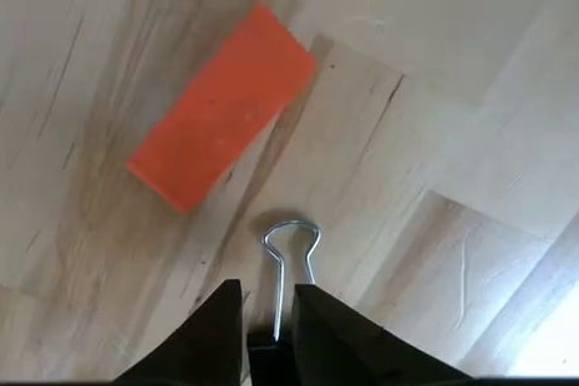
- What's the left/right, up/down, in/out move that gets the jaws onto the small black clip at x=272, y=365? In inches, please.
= 0.0 to the right, 0.9 down, 0.0 back
